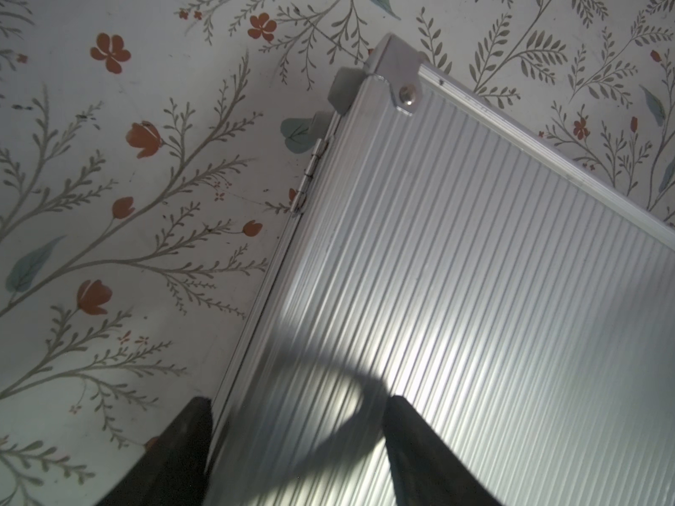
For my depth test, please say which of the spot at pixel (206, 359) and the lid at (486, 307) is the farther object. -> spot at pixel (206, 359)
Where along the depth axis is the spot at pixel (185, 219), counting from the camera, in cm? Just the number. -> 13.7
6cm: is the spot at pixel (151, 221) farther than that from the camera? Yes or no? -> Yes.
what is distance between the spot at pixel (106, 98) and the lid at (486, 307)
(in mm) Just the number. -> 187
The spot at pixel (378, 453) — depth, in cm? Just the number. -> 9.3
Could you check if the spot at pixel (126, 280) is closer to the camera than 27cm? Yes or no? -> Yes.
